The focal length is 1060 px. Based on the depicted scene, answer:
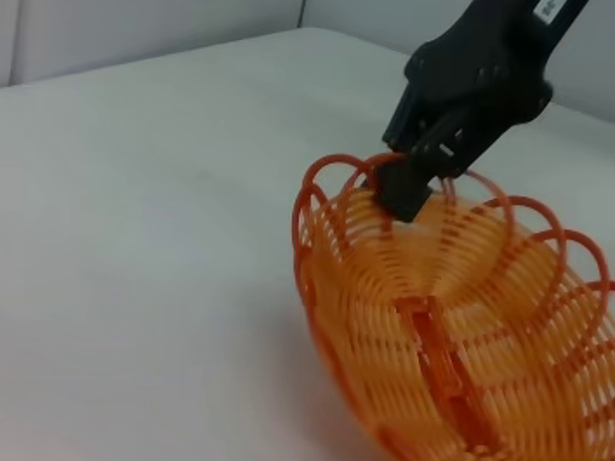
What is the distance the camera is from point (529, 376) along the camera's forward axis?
394 mm

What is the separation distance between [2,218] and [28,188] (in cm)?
3.8

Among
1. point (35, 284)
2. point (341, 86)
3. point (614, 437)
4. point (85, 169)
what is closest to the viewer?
point (614, 437)

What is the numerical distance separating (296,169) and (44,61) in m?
0.176

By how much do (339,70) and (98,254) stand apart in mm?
416

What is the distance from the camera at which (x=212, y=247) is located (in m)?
0.499

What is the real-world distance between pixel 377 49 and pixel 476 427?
0.602m

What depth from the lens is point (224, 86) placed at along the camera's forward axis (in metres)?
0.737

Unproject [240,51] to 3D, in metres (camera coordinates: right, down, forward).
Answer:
(-0.053, -0.142, 0.833)

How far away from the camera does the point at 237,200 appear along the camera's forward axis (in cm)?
55.8

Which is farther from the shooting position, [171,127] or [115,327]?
[171,127]

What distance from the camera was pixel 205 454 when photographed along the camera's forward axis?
35.7 centimetres

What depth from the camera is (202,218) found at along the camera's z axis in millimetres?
527

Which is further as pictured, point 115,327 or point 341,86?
point 341,86

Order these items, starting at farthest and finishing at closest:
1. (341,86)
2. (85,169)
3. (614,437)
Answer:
(341,86)
(85,169)
(614,437)

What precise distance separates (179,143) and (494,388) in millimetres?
289

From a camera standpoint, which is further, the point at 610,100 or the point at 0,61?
the point at 610,100

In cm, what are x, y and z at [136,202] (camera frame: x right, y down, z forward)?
(-8.6, -1.4, 52.7)

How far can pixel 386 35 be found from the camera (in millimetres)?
933

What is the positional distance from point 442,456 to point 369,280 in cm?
8.0

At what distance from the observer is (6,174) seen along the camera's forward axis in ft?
1.719

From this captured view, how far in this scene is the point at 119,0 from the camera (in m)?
0.695

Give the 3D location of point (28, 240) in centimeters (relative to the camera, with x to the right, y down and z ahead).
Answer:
(-12.3, 0.5, 46.6)
